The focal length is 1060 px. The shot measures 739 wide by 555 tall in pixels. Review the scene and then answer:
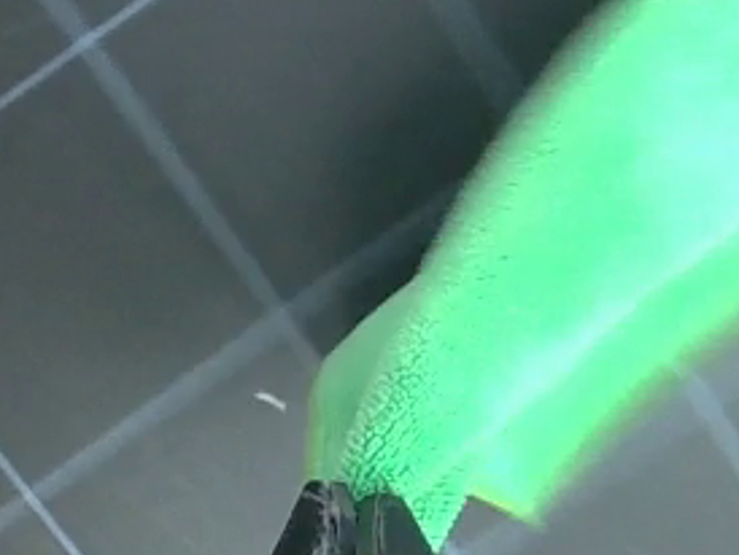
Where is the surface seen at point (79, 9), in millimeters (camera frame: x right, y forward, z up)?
(-92, 347, 85)

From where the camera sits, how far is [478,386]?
0.473ft

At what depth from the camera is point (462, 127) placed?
360 millimetres

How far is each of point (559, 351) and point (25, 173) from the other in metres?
0.25

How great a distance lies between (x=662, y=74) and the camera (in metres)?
0.16

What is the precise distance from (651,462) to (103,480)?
192 mm

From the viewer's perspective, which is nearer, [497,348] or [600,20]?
[497,348]

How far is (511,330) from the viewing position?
147 mm

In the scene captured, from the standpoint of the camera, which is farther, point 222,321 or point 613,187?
point 222,321

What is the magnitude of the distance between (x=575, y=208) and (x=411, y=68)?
0.691 ft

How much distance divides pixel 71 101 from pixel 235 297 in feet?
0.27

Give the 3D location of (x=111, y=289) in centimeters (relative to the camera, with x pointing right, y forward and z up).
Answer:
(-8.5, 35.2, -0.4)

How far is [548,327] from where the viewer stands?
14.4 cm

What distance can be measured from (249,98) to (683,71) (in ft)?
0.70

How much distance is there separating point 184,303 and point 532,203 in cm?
21.3

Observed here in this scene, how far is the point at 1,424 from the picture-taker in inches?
13.81

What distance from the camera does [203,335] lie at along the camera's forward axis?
1.166 feet

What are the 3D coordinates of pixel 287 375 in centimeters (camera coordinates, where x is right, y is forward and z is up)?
(-2.8, 35.9, -3.4)

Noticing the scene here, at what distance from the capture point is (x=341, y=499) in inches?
5.27

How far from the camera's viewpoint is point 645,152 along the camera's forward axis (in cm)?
15.6
